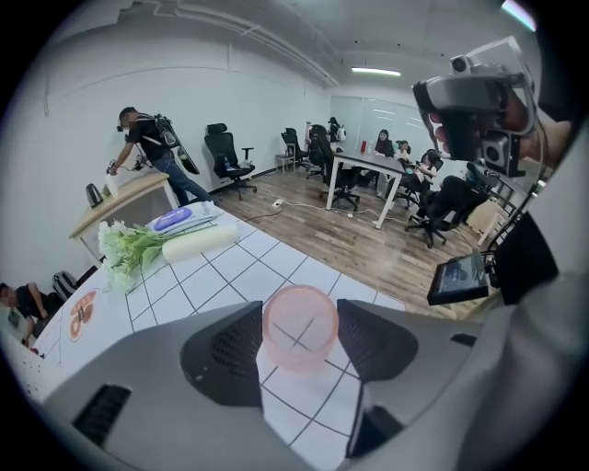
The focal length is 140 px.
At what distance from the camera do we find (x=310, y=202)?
209.1 cm

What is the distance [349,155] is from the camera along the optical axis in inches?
59.29

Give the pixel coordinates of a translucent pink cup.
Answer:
(301, 354)

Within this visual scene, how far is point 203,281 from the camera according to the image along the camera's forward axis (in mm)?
205

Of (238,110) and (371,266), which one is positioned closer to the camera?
(371,266)

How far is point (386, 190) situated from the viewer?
2211mm

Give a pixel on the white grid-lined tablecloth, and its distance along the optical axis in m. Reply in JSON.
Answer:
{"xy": [221, 271], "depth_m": 0.223}

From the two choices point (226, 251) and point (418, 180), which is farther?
point (418, 180)

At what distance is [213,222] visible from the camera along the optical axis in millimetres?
334

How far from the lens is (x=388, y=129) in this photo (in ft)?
10.486

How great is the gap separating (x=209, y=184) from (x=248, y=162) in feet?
2.615

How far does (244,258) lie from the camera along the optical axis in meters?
0.250

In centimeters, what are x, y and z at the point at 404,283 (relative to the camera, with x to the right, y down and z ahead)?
(98.2, 45.2, 104.9)

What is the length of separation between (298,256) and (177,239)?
10.14 inches

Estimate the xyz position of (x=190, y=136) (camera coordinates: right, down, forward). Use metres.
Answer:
(-1.565, -1.448, 1.494)

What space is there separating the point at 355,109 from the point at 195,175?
16.300 feet

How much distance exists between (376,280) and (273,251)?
1170 mm

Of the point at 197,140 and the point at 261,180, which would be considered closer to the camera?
the point at 197,140

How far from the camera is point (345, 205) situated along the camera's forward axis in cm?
207.1
